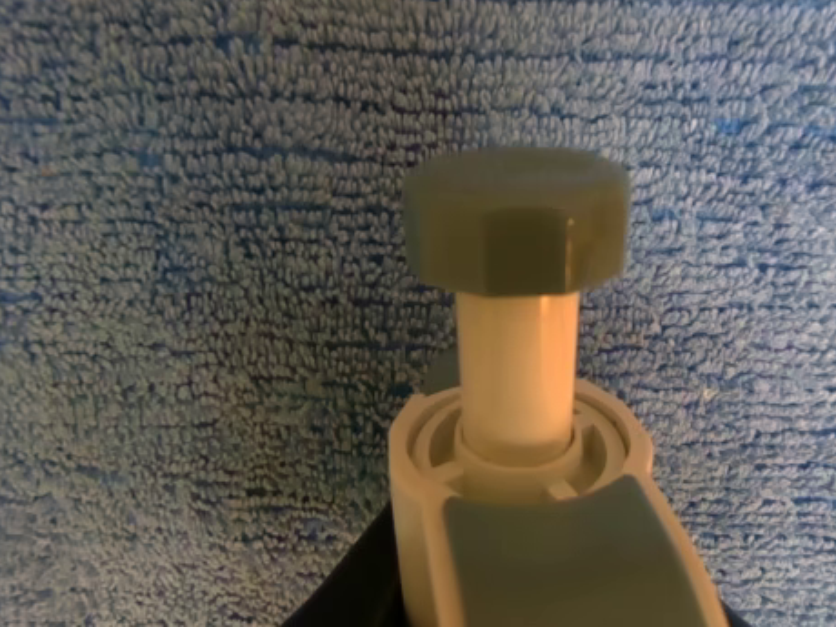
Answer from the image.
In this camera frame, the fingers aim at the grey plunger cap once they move up.
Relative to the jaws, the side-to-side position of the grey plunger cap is 0.3 centimeters right.
